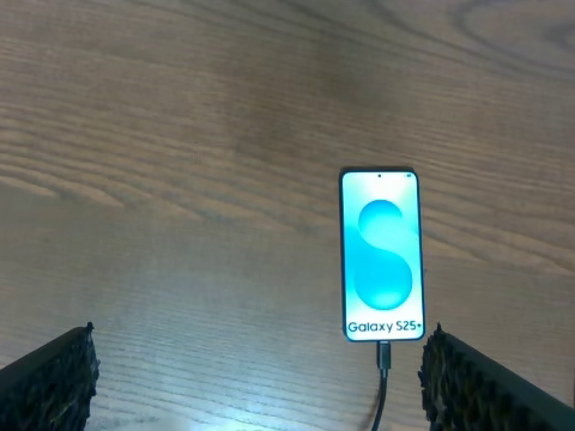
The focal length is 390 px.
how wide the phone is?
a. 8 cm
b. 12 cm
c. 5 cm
a
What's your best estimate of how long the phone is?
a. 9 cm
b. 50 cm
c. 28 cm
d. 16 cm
d
